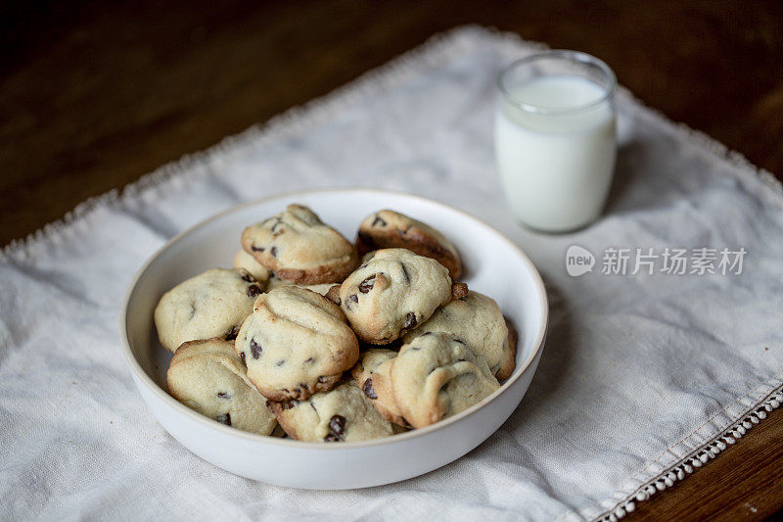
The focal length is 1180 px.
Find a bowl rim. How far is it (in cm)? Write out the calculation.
Location: (322, 446)
Edge pixels: (122, 340), (548, 319)
Apparent size = sqrt((548 - 122)^2 + (340 - 319)^2) = 427 px
True size ≈ 18.9 cm
Distance from the camera = focal length * true size / apparent size = 1180 * 18.9 / 427 = 52.2 cm
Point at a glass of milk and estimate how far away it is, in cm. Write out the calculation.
Location: (556, 137)
Edge pixels: (556, 51), (556, 231)
Apparent size = 231 - 51 = 180 px
True size ≈ 10.5 cm
Distance from the camera = focal length * true size / apparent size = 1180 * 10.5 / 180 = 68.8 cm
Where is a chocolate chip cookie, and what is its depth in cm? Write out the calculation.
Location: (296, 344)
Edge pixels: (236, 340), (358, 348)
Apparent size = sqrt((358 - 236)^2 + (348 - 340)^2) = 122 px
True size ≈ 5.4 cm
Distance from the camera = focal length * true size / apparent size = 1180 * 5.4 / 122 = 52.2 cm
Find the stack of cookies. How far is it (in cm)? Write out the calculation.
Location: (334, 331)
Edge pixels: (158, 334), (510, 328)
Apparent size = sqrt((510 - 158)^2 + (334 - 328)^2) = 352 px
True size ≈ 16.0 cm
Distance from the camera = focal length * true size / apparent size = 1180 * 16.0 / 352 = 53.6 cm
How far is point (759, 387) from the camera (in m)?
0.585
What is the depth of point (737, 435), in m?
0.559
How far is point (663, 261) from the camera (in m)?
0.677
